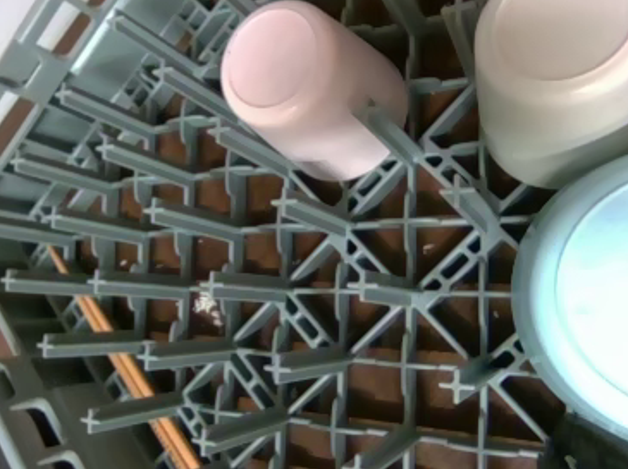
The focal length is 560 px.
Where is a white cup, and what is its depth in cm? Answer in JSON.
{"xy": [305, 71], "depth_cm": 23.5}
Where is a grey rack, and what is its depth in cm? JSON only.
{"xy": [377, 325], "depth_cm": 30.4}
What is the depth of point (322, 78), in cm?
23.3
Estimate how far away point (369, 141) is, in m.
0.277
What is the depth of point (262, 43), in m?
0.245
